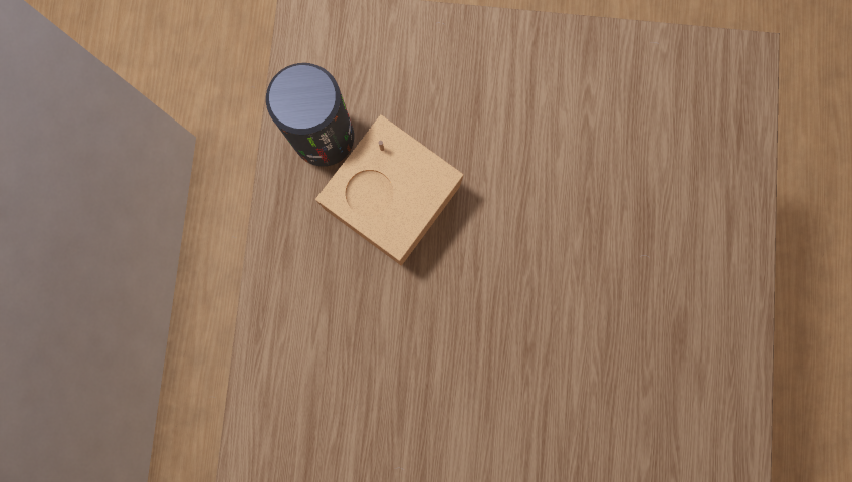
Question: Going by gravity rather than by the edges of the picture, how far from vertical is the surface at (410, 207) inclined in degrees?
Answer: 90 degrees.

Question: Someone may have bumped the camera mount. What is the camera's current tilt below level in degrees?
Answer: 83 degrees.

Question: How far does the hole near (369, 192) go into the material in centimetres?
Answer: 0.5 centimeters.

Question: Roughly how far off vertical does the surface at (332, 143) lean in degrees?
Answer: 0 degrees.

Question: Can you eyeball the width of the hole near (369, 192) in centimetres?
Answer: 4.7 centimeters.

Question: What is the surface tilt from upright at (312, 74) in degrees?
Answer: 90 degrees.

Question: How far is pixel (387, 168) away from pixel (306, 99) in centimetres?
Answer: 10.3 centimeters.

